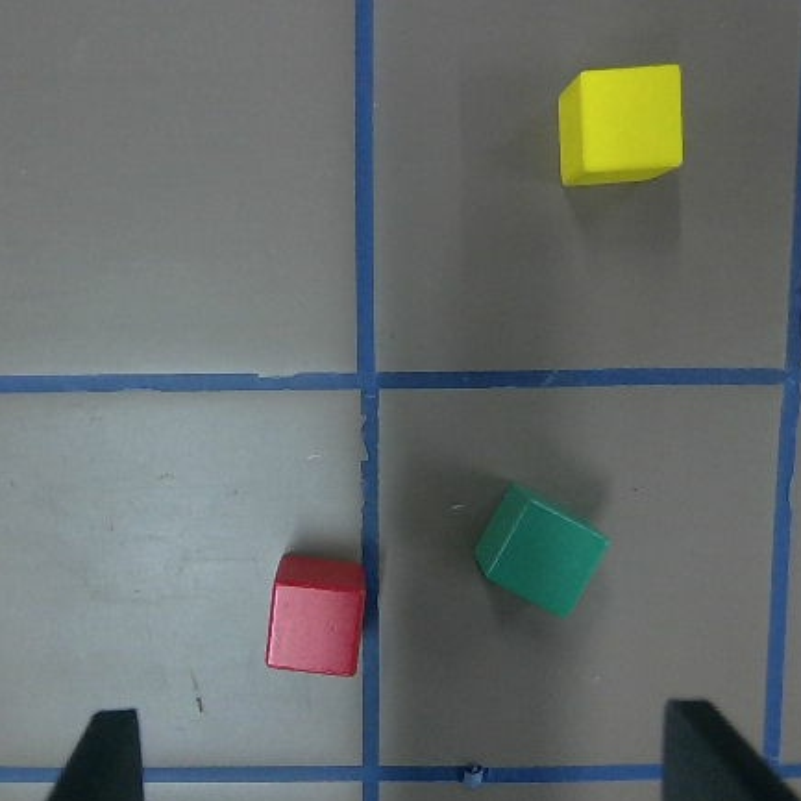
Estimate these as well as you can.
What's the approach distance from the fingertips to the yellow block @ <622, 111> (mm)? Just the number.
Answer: 286
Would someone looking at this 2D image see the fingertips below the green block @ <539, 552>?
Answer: yes
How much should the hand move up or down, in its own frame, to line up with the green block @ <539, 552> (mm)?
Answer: 46 down
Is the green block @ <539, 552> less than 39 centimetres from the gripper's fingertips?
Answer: yes
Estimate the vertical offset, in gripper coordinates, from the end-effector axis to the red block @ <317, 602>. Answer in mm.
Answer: 74 down
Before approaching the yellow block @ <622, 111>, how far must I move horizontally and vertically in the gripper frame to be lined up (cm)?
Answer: 13.0 to the right; 17.7 up
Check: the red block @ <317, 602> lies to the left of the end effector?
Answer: yes
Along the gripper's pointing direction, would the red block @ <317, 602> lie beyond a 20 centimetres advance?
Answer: yes
